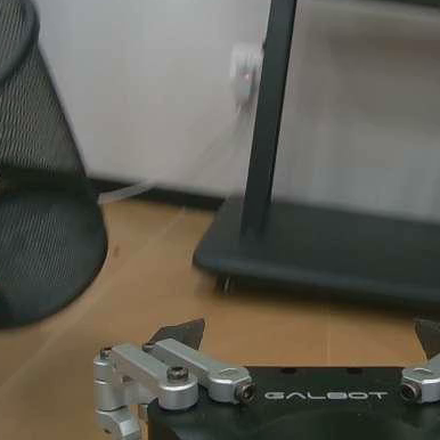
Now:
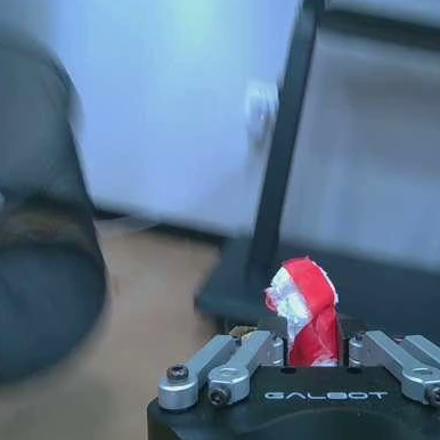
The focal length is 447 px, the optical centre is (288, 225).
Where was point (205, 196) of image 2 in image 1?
[195, 160]
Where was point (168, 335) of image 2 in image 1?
[169, 294]
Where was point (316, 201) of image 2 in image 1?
[305, 159]
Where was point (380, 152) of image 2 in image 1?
[366, 107]
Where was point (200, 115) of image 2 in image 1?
[184, 78]
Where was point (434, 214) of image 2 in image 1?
[422, 167]
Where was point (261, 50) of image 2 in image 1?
[243, 8]
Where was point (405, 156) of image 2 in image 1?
[391, 110]
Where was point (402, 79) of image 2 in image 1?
[386, 31]
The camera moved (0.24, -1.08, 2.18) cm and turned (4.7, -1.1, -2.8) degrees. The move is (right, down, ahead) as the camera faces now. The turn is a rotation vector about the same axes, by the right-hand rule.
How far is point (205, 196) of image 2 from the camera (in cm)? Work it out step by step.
In image 1: (195, 160)
Lens distortion: small
Corrected for the turn = (195, 160) rotated by (-4.7, 1.1, 2.8) degrees = (207, 193)
Parallax in y = 193 − 196 = -3 px, too small to triangulate
Depth by eye ≈ 114.8 cm
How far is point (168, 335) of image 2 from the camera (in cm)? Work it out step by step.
In image 1: (169, 294)
Lens distortion: small
Corrected for the turn = (169, 294) rotated by (-4.7, 1.1, 2.8) degrees = (172, 326)
Parallax in y = 326 − 335 = -9 px, too small to triangulate
Depth by eye ≈ 74.8 cm
